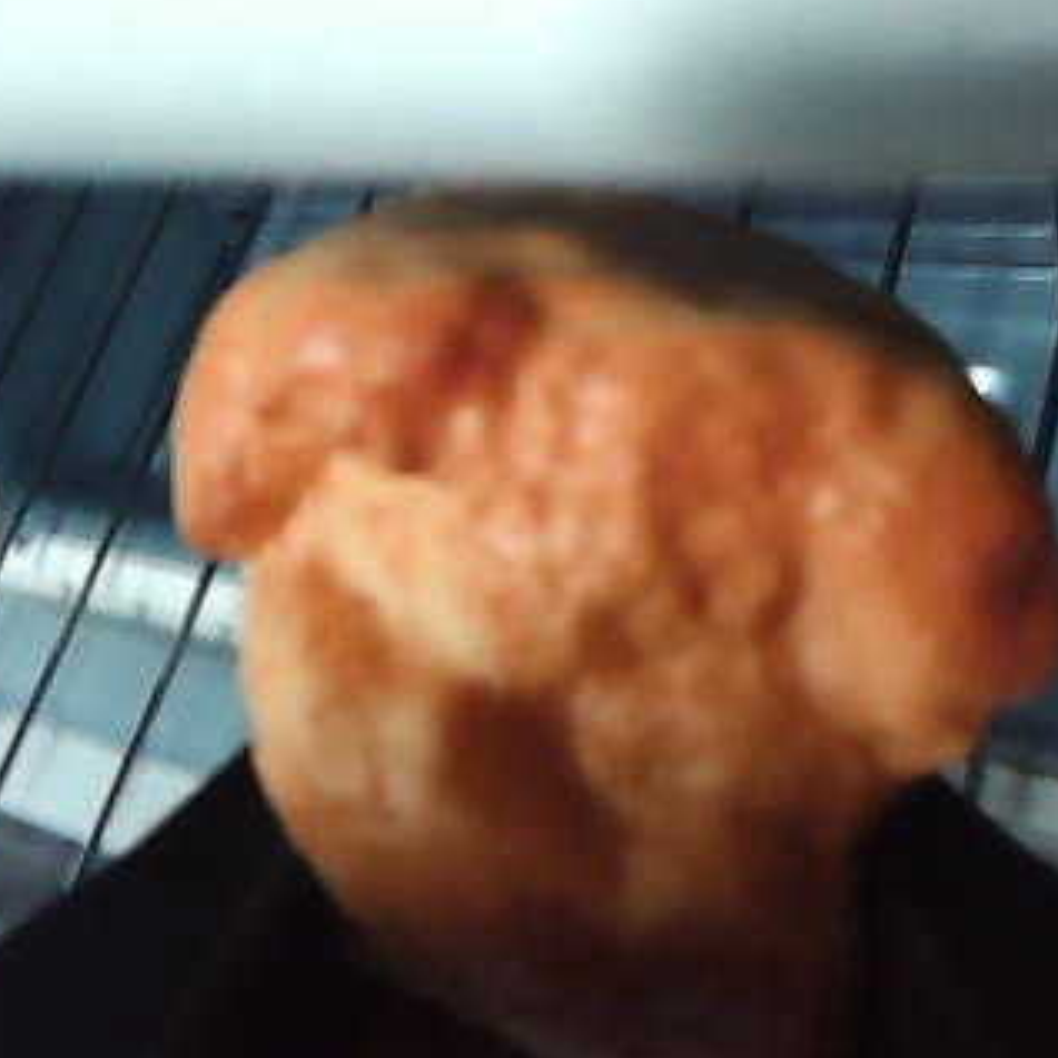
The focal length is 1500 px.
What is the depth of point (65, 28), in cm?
7.1
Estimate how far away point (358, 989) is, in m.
0.097
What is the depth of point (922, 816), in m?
0.089
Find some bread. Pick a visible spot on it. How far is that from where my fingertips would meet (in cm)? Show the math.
Where the fingertips would meet: at (576, 677), depth ~ 12.3 cm
Bread: at (645, 539), depth ~ 7.3 cm
Forward = object depth - fingertip depth = 7.3 - 12.3 = -5.0 cm
Right of the fingertips ~ 0.3 cm
Down from the fingertips ~ -1.9 cm
Total distance = sqrt(forward**2 + right**2 + down**2) = sqrt((-5.0)**2 + 0.3**2 + (-1.9)**2) = 5.4 cm
